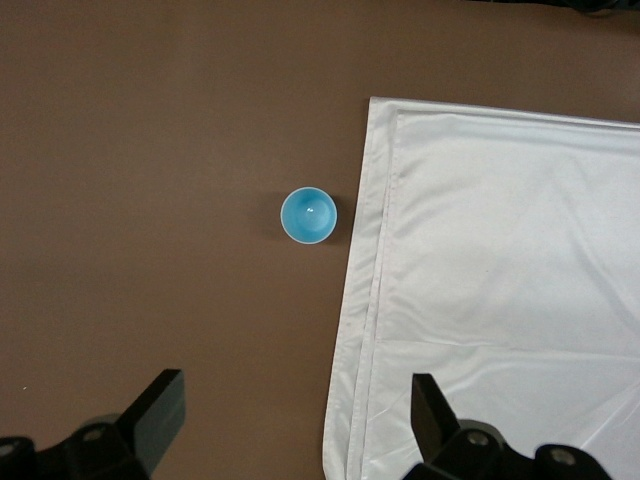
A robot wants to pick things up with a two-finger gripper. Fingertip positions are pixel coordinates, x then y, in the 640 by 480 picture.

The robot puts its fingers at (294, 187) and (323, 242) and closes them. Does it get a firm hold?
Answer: Yes

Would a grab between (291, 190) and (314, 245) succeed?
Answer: Yes

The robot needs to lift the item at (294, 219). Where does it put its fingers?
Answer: [[307, 184], [310, 245]]

